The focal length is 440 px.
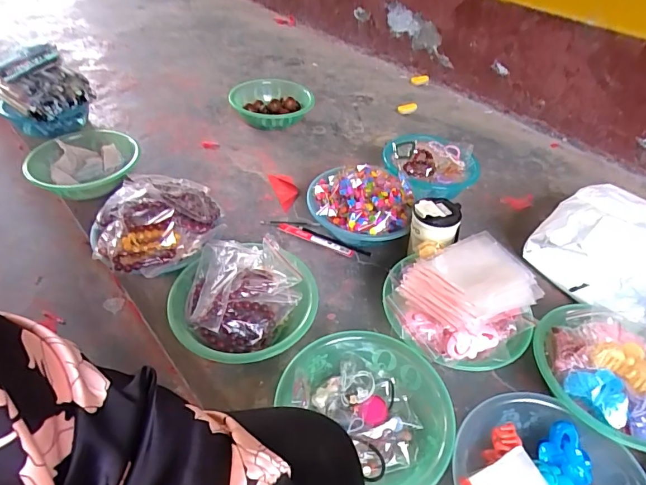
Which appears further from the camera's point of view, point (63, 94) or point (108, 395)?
point (63, 94)

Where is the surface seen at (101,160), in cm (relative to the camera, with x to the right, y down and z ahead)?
(-52.9, -19.7, 104.9)

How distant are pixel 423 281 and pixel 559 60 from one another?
91.5cm

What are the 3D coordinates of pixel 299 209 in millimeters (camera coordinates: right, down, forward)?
(-55, -77, 1015)

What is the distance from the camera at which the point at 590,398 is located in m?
0.61

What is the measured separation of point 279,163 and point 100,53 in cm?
121.9

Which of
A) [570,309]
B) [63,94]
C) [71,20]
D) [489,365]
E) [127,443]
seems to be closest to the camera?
[127,443]

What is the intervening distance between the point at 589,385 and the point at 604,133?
0.86 m

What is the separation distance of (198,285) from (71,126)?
840 millimetres

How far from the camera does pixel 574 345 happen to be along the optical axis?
66.6 cm

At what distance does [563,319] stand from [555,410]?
17.2cm

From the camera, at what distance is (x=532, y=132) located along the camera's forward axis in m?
1.33

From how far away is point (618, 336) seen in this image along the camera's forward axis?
2.210ft

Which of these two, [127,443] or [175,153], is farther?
[175,153]

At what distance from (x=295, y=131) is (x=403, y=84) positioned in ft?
1.65

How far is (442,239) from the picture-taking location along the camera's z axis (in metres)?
0.80

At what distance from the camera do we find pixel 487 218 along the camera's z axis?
3.405 ft

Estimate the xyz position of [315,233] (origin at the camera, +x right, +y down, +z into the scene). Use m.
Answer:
(-0.016, -0.020, 0.947)

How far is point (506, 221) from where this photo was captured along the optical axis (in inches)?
40.54

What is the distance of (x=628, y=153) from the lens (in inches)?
46.45

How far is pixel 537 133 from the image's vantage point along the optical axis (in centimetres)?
132.5

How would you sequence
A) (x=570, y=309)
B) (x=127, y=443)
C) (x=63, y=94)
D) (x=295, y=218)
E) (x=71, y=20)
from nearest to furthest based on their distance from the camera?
(x=127, y=443)
(x=570, y=309)
(x=295, y=218)
(x=63, y=94)
(x=71, y=20)

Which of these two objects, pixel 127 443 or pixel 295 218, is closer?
pixel 127 443
